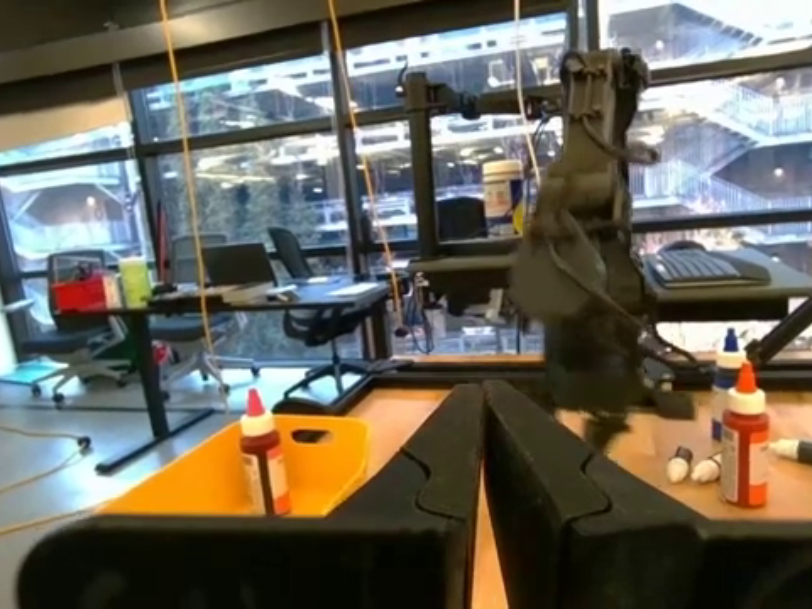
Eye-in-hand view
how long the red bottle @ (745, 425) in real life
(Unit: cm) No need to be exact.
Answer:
12
